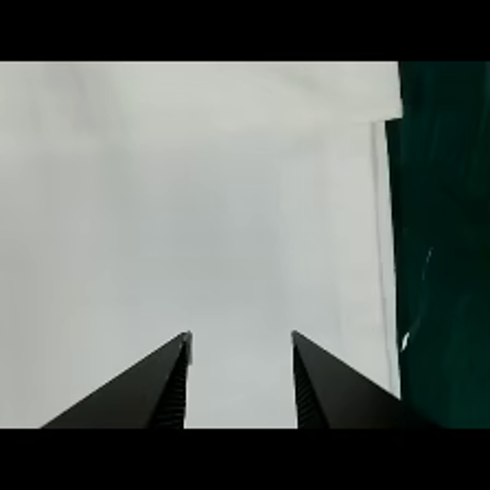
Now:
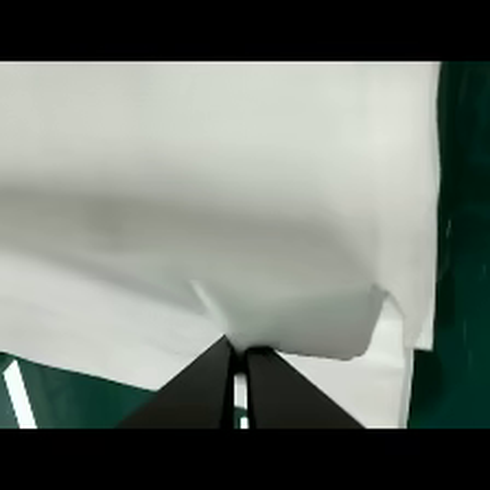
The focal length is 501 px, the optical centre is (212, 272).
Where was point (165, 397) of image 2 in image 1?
on the gripper
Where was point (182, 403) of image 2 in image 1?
on the gripper
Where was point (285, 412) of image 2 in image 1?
on the gripper
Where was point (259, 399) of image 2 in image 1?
on the gripper
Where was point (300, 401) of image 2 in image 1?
on the gripper
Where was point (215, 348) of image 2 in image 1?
on the gripper
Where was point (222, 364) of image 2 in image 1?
on the gripper
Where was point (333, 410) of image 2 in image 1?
on the gripper
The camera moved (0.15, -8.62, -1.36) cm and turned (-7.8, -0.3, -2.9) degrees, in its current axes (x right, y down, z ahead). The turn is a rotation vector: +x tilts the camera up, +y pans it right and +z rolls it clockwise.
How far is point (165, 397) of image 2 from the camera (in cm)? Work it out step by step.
Match in image 1: it moves with the camera, so can't triangulate
Estimated depth ≈ 11.8 cm
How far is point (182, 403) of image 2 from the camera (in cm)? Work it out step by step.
Match in image 1: it moves with the camera, so can't triangulate
Estimated depth ≈ 11.4 cm
